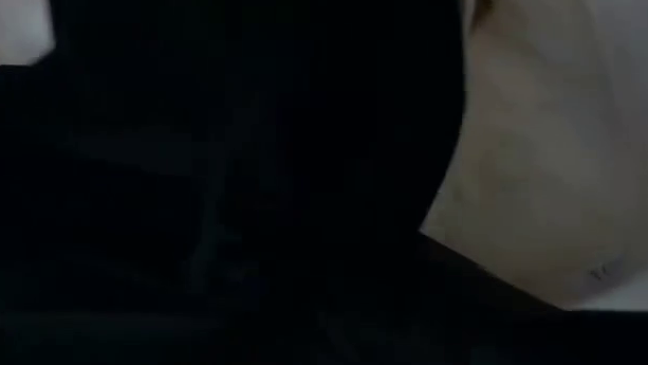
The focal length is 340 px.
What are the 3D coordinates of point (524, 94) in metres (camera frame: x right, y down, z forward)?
(0.060, -0.026, 0.102)

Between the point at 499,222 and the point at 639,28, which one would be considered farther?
the point at 499,222

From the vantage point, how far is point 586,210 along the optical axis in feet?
0.329

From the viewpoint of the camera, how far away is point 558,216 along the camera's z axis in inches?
4.07

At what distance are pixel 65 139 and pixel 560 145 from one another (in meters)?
0.278

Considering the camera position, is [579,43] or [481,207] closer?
[579,43]

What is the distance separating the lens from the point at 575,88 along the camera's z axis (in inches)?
3.78

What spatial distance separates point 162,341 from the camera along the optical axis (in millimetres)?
36

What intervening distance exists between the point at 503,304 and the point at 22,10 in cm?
39.7

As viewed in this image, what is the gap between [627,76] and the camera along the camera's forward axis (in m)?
0.090

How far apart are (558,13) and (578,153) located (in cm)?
4.0

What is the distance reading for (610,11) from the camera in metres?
0.088

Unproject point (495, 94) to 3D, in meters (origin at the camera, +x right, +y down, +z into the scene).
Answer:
(0.053, -0.027, 0.105)

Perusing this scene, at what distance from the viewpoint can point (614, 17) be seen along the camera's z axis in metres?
0.088

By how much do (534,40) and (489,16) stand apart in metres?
0.015

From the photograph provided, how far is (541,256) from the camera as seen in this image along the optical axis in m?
0.108

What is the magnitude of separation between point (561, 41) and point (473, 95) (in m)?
0.027

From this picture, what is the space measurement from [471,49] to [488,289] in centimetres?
7.5

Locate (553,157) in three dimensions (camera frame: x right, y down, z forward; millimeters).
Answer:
(69, -8, 101)

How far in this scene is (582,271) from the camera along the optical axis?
10.5cm
